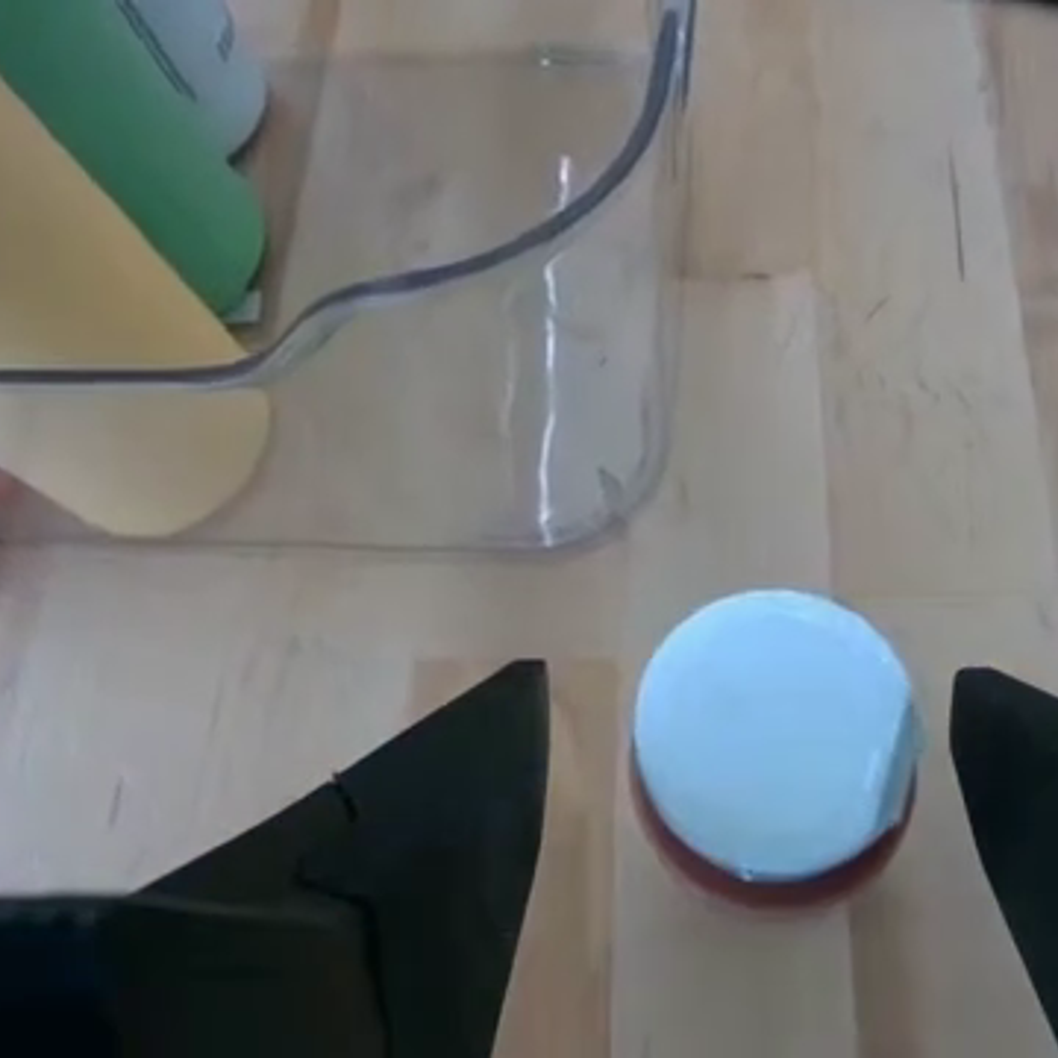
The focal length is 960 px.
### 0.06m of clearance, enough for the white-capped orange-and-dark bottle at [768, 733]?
Yes

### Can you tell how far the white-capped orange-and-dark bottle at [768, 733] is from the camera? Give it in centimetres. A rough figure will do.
9

